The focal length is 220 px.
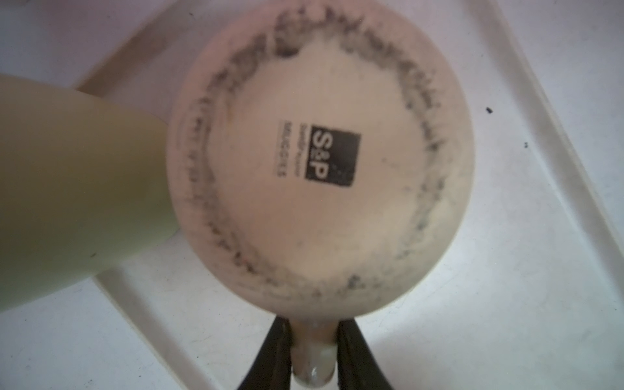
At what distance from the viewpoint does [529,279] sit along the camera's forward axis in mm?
140

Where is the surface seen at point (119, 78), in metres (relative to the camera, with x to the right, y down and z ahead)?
(-0.113, -0.061, 0.126)

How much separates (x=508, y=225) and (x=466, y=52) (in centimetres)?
10.1

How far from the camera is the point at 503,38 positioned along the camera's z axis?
123 mm

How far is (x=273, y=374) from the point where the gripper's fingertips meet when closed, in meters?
0.036

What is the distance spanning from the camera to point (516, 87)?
0.411 ft

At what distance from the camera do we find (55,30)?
0.126 m

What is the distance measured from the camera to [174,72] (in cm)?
12.6

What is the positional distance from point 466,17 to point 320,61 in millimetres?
128

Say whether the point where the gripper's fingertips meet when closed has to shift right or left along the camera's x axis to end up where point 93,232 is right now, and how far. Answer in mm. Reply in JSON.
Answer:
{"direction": "left", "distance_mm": 83}

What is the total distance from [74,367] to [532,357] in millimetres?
318

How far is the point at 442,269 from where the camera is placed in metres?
0.141

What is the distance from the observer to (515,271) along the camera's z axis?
0.459ft

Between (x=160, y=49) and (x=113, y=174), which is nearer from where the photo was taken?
(x=113, y=174)

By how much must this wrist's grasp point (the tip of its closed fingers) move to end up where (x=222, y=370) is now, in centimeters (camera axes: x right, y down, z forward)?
(-6.3, 6.6, 5.9)

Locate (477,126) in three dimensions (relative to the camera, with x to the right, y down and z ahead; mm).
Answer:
(97, -36, 129)

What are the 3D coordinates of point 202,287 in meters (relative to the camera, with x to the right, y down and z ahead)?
(-0.074, 0.060, 0.145)

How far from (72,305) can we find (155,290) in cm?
6.0

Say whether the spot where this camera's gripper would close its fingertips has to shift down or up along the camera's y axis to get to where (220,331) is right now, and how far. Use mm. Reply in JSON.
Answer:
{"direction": "down", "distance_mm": 39}

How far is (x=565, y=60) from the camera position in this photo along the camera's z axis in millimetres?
126

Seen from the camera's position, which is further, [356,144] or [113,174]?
[113,174]

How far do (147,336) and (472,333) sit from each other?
220 millimetres

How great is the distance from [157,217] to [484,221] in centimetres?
19.1

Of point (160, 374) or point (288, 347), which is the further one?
point (160, 374)

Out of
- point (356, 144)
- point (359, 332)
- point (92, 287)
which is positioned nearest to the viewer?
point (356, 144)

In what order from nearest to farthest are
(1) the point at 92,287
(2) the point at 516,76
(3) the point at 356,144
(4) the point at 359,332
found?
(3) the point at 356,144 → (4) the point at 359,332 → (2) the point at 516,76 → (1) the point at 92,287

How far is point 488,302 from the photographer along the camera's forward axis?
0.143 m
